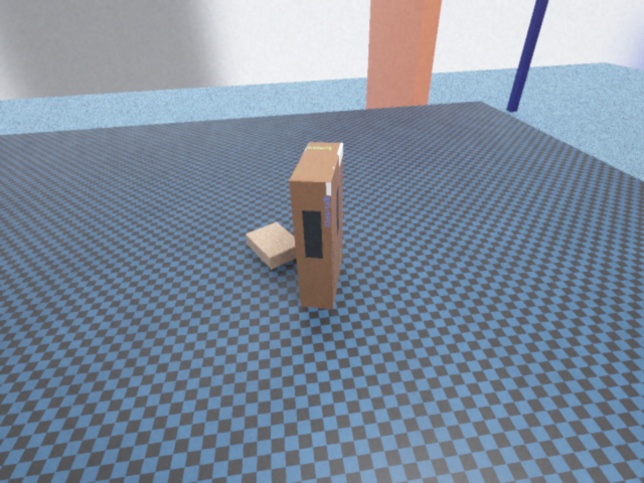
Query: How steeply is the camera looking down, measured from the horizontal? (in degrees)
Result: About 36°.
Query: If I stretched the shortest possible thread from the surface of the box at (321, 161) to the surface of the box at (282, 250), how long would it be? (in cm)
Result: About 1.3 cm.
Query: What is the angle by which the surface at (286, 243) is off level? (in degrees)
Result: About 1°.
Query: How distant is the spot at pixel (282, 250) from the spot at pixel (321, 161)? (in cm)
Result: About 12.0 cm.
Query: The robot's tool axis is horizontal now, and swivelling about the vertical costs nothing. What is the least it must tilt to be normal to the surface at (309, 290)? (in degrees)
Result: About 0°.
